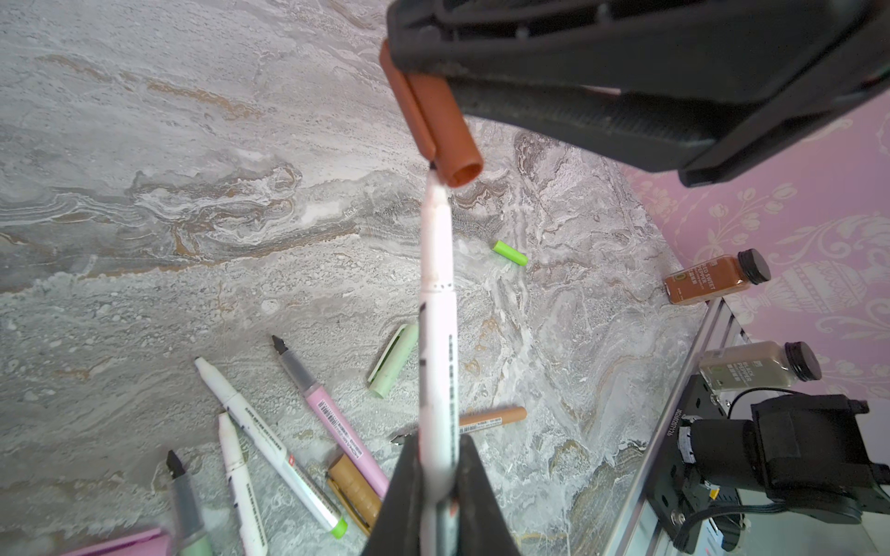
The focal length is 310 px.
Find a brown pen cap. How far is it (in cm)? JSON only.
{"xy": [443, 121], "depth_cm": 7.5}
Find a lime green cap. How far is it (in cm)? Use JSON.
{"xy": [509, 253], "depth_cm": 33.0}
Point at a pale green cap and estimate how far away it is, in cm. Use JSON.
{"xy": [392, 358], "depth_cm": 23.5}
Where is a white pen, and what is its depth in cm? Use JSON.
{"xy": [436, 337], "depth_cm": 7.8}
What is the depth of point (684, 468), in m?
0.344
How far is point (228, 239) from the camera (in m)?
0.216
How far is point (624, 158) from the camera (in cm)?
8.7
